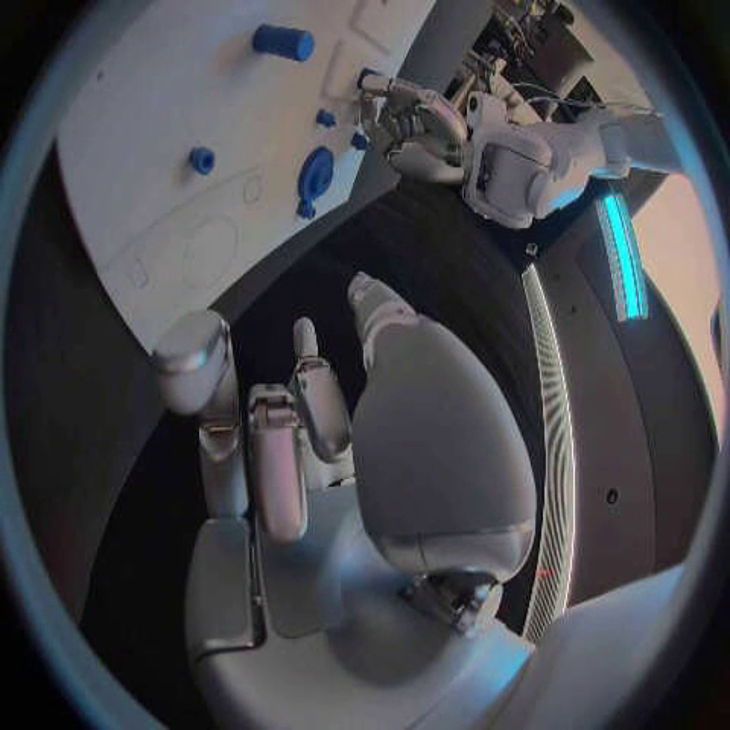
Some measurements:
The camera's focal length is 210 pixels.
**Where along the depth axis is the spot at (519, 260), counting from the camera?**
Close to 2188 millimetres.

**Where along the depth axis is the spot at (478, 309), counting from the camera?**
Close to 1234 millimetres.

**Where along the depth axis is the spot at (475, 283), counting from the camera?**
Close to 1372 millimetres.

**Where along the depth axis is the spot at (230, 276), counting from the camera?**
Close to 198 millimetres.

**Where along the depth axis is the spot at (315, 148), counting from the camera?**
Close to 186 millimetres.

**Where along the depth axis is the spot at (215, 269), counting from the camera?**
Close to 168 millimetres.

